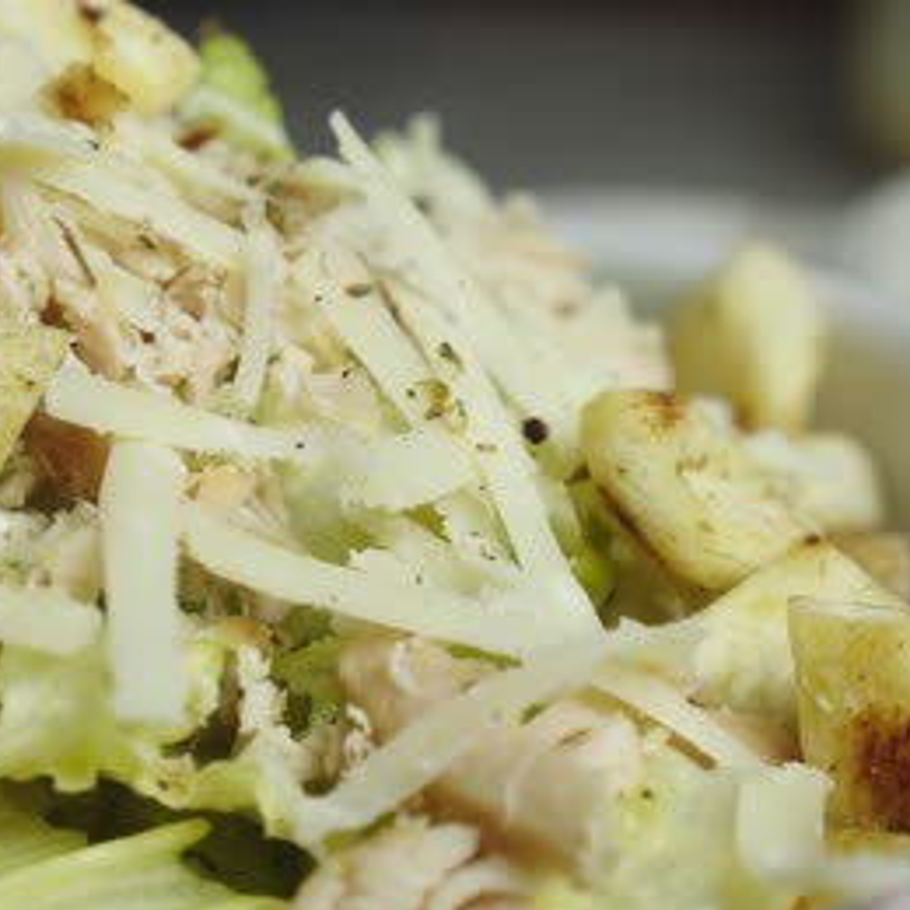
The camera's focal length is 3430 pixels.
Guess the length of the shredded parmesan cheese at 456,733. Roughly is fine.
3 cm
